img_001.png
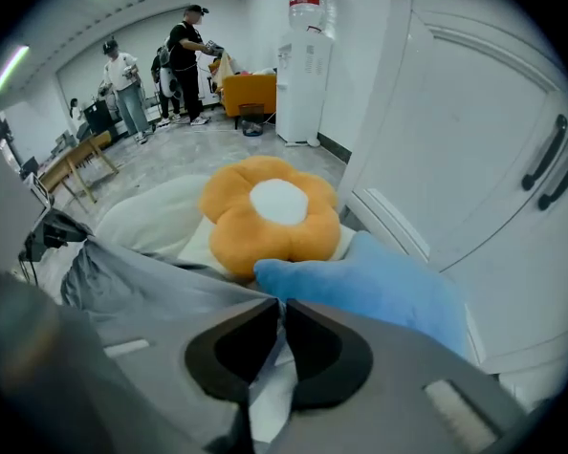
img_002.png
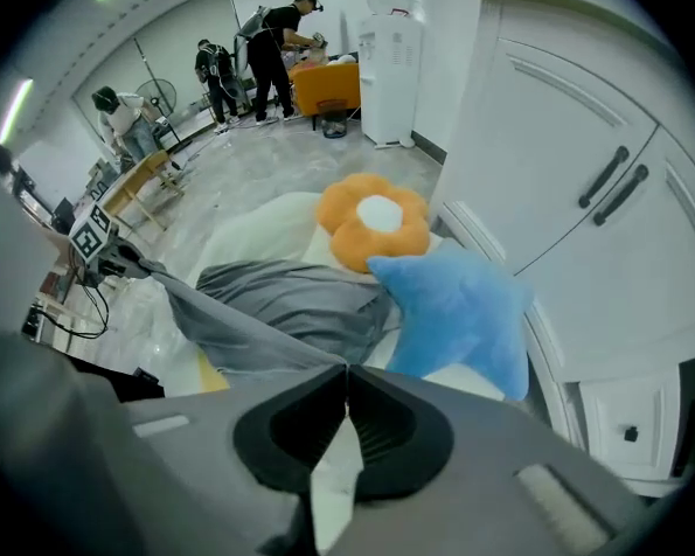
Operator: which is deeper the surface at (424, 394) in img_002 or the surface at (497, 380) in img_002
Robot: That would be the surface at (497, 380) in img_002.
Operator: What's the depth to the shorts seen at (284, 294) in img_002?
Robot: I'd say 34.2 cm.
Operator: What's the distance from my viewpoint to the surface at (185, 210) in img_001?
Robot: I'd say 28.3 cm.
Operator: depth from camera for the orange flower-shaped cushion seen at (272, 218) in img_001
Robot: Estimated at 25.0 cm.
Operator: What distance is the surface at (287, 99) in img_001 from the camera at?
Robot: The surface at (287, 99) in img_001 sits about 84.8 cm away.
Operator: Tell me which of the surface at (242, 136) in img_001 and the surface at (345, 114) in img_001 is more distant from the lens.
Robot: The surface at (242, 136) in img_001 is deeper.
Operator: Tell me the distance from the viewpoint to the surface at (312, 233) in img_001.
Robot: Its depth is about 24.4 cm.
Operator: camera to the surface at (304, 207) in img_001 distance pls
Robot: It's roughly 27.9 cm from the lens.
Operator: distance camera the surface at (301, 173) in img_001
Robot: 33.7 cm from the camera.
